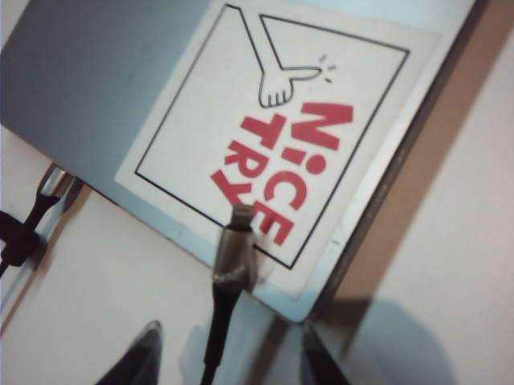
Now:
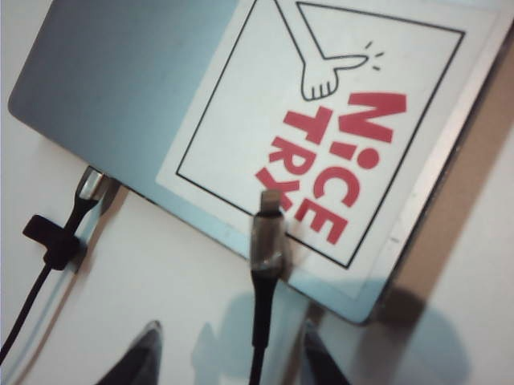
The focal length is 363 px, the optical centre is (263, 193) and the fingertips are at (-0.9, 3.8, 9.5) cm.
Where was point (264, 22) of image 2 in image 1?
[229, 32]
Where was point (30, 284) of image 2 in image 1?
out of view
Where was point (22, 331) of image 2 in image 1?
out of view
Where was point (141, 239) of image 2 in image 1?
[101, 238]
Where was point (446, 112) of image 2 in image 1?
[388, 124]
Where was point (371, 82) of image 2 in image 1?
[323, 93]
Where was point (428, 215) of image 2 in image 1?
[372, 217]
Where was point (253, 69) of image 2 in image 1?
[216, 75]
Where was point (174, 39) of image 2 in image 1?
[143, 43]
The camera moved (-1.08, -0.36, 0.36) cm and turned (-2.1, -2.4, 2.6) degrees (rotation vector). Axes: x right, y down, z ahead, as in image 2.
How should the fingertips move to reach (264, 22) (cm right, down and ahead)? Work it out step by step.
Match in image 1: (229, 32)
Lens distortion: small
Corrected for the turn = (229, 32) rotated by (2.1, 2.4, -2.6) degrees = (236, 18)
Shift in x = 236 - 264 = -28 px
Pixels from centre = 236 - 263 = -27 px
Depth = (focal length * move right - pixels from centre * move ahead) / shift = (363 * (-1.08) - (-27) * 0.36) / (-28) = (-392.04 - (-9.72)) / (-28) = -382.32 / (-28) = 13.7 cm
Right of the camera = (x - centre x) * depth / focal length = (264 - 263) * 13.7 / 363 = 0.0 cm
Down from the camera = (y - centre y) * depth / focal length = (22 - 193) * 13.7 / 363 = -6.5 cm
From the fingertips = (right, down, depth) - fingertips = (0.0, -6.5, 13.7) - (-0.9, 3.8, 9.5) = (0.9, -10.3, 4.2) cm
Is that point where the fingertips would close? no
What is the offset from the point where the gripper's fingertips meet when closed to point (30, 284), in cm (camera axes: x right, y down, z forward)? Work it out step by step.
Match in image 1: out of view, so can't triangulate
Estimated depth ~ 20.5 cm
Right of the camera = (x - centre x) * depth / focal length = (30 - 263) * 20.5 / 363 = -13.2 cm
Down from the camera = (y - centre y) * depth / focal length = (284 - 193) * 20.5 / 363 = 5.1 cm
From the fingertips = (right, down, depth) - fingertips = (-13.2, 5.1, 20.5) - (-0.9, 3.8, 9.5) = (-12.3, 1.3, 11.0) cm
Is that point where the fingertips would close? no
